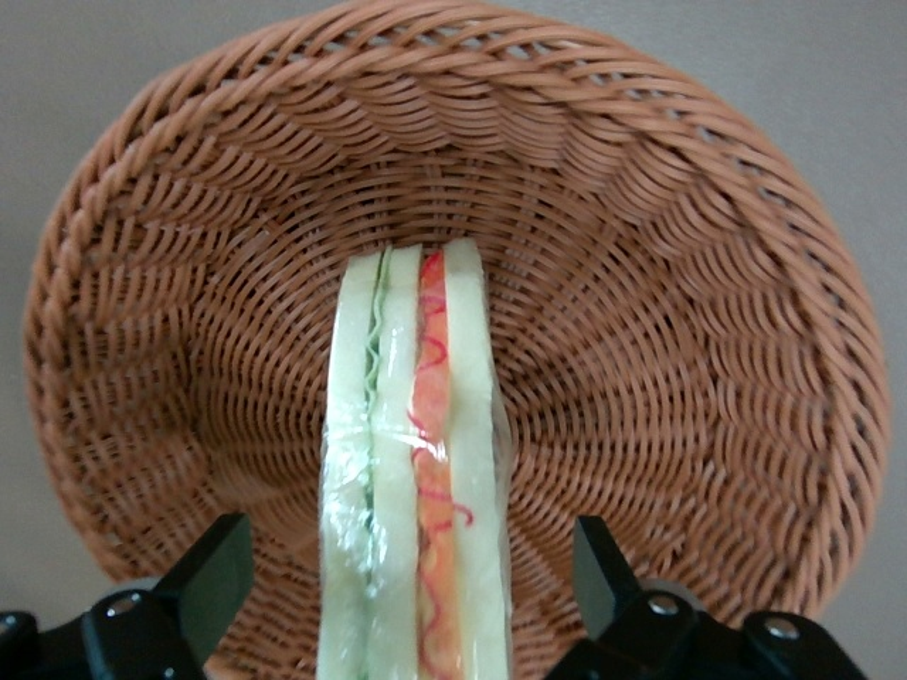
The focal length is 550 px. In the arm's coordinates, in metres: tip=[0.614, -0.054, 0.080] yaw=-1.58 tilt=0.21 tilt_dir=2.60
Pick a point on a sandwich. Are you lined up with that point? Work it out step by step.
Sandwich: at (415, 496)
Going straight down, the gripper lands at: (416, 523)
Error right in the image ≈ 0.002 m
Error up in the image ≈ 0.015 m
Image right, in the arm's axes = (cos(yaw), sin(yaw)) = (cos(-1.58), sin(-1.58)) = (-0.009, -1.000)
Image up, in the arm's axes = (-sin(yaw), cos(yaw)) = (1.000, -0.009)
Move = error right · image right + error up · image up = 0.002 · (-0.009, -1.000) + 0.015 · (1.000, -0.009) = (0.015, -0.002) m
Goal = tip + move = (0.614, -0.054) + (0.015, -0.002) = (0.629, -0.056) m
Length of the move = √(0.015² + (-0.002)²) = 0.015 m
Lined up (within 0.02 m)? 0.015 < 0.02, so yes
